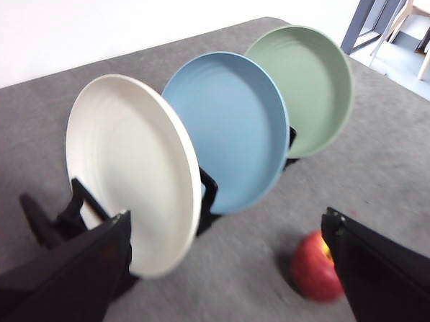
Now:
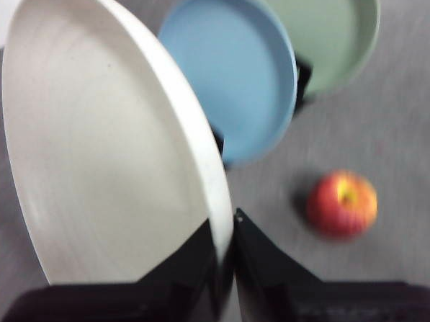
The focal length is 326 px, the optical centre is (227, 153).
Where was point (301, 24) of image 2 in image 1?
[285, 97]
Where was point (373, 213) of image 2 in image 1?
hidden
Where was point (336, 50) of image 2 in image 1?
[315, 121]
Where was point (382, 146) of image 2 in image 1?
[356, 211]
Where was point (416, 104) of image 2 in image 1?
[383, 175]
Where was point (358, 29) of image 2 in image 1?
[334, 105]
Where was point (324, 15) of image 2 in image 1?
[305, 91]
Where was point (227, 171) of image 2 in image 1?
[212, 226]
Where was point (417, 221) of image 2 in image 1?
hidden
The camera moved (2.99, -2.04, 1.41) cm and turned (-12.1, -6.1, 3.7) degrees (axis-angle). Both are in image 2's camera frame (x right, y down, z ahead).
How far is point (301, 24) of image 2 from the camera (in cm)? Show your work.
Match in image 1: (285, 97)
Lens distortion: small
Without the rotation = (285, 97) rotated by (12.1, 6.1, -3.7) degrees = (320, 15)
Disparity in x = 320 - 301 = 19 px
Pixels from centre = 320 - 227 = 93 px
Depth = (focal length · move right - pixels from centre · move ahead) / disparity = (326 · 2.99 - 93 · 1.41) / 19 = (974.74 - 131.13) / 19 = 843.61 / 19 = 44.4 cm
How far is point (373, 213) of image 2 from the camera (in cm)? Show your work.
Match in image 1: hidden, so can't triangulate
Depth by eye ≈ 34.0 cm
